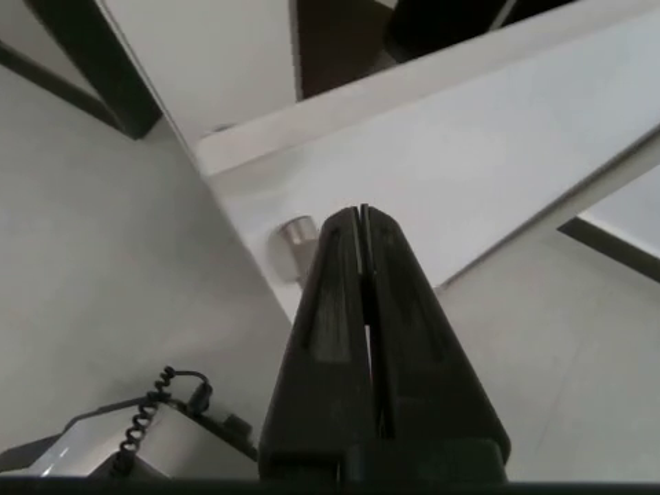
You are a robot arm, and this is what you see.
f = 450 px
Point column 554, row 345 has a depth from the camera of 102.8 cm.
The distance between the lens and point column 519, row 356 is 102.5 cm.
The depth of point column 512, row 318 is 104.4 cm.
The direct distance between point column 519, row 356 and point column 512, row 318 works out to 8.7 cm.
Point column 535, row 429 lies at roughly 98.9 cm from the camera.
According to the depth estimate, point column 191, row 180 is 108.2 cm from the camera.
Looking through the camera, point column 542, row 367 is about 101.9 cm away.
